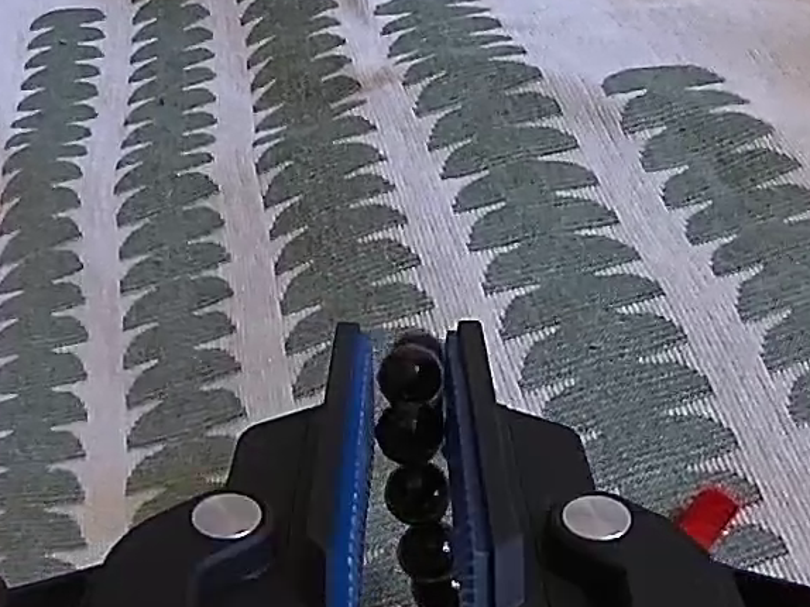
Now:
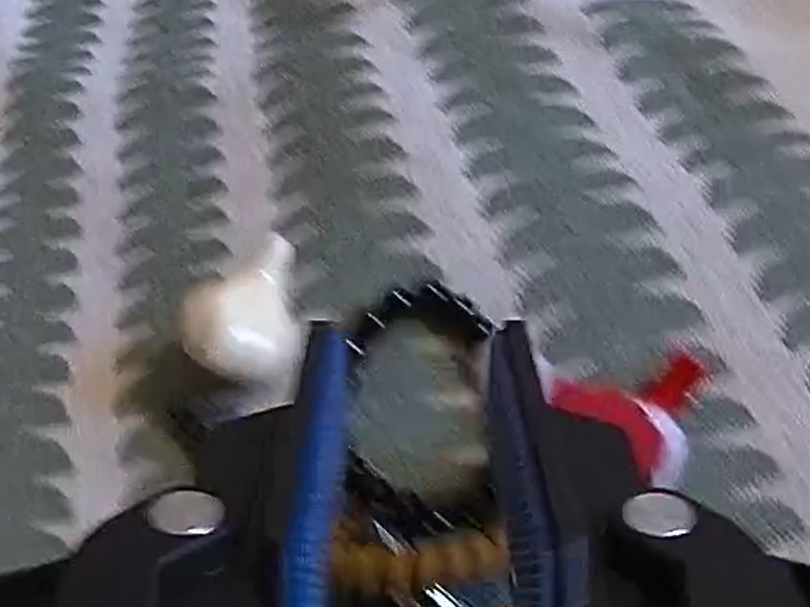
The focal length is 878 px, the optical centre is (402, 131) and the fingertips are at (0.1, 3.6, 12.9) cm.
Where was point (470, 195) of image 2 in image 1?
[487, 307]
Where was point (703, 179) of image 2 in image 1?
[732, 282]
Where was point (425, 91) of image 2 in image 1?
[436, 185]
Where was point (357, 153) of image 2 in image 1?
[367, 258]
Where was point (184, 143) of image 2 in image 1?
[187, 238]
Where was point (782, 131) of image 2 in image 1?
out of view
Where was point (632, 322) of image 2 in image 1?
[660, 446]
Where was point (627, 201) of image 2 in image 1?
[651, 311]
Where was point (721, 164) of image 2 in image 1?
[751, 263]
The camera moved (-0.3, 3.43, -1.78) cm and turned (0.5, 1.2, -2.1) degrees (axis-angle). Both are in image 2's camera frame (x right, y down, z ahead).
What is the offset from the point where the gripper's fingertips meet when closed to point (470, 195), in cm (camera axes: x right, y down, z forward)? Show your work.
In image 1: (487, 307)
Lens distortion: small
Without the rotation = (487, 307) rotated by (-0.5, -1.2, 2.1) degrees = (462, 317)
Disparity in y = 317 - 195 = 122 px
Pixels from centre = 317 - 131 = 186 px
Depth = (focal length × move down - pixels from centre × move ahead) / disparity = (878 × 3.43 - 186 × (-1.78)) / 122 = (3011.54 - (-331.08)) / 122 = 3342.62 / 122 = 27.4 cm
Right of the camera = (x - centre x) × depth / focal length = (470 - 402) × 27.4 / 878 = 2.1 cm
Down from the camera = (y - centre y) × depth / focal length = (195 - 131) × 27.4 / 878 = 2.0 cm
From the fingertips = (right, down, depth) - fingertips = (2.1, 2.0, 27.4) - (0.1, 3.6, 12.9) = (2.0, -1.6, 14.5) cm
Would closing now pinch that exact spot? no
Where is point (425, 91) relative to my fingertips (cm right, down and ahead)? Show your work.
In image 1: (436, 185)
Lens distortion: small
Without the rotation = (436, 185) rotated by (-0.5, -1.2, 2.1) degrees = (415, 194)
Disparity in y = 194 - 91 = 103 px
Pixels from centre = 194 - 131 = 63 px
Depth = (focal length × move down - pixels from centre × move ahead) / disparity = (878 × 3.43 - 63 × (-1.78)) / 103 = (3011.54 - (-112.14)) / 103 = 3123.68 / 103 = 30.3 cm
Right of the camera = (x - centre x) × depth / focal length = (425 - 402) × 30.3 / 878 = 0.8 cm
Down from the camera = (y - centre y) × depth / focal length = (91 - 131) × 30.3 / 878 = -1.4 cm
From the fingertips = (right, down, depth) - fingertips = (0.8, -1.4, 30.3) - (0.1, 3.6, 12.9) = (0.7, -5.0, 17.4) cm
Would closing now pinch that exact spot? no
